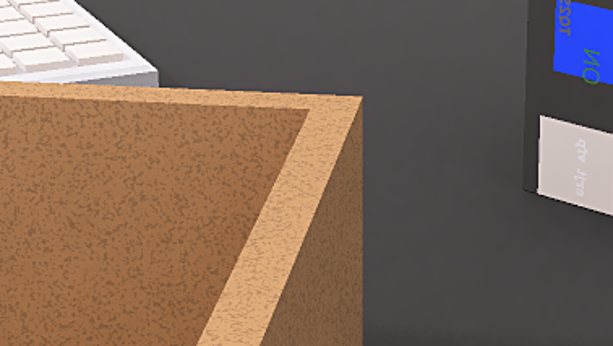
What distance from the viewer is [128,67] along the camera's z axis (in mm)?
710

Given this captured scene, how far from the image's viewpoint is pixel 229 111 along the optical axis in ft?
1.577

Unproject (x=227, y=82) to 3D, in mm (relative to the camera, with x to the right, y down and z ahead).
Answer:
(-29, -33, 739)

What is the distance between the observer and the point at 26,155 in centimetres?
49.3

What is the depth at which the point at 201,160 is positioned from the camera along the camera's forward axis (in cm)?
48.6

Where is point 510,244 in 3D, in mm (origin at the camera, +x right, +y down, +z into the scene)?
(60, 21, 593)

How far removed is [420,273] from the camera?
0.574 m

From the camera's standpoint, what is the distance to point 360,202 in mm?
492

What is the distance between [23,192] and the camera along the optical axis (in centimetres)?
49.6

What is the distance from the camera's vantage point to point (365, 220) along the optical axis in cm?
61.2

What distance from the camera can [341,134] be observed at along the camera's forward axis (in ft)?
1.512

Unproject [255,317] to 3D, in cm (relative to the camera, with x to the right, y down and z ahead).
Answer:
(-0.9, 2.6, 36.8)
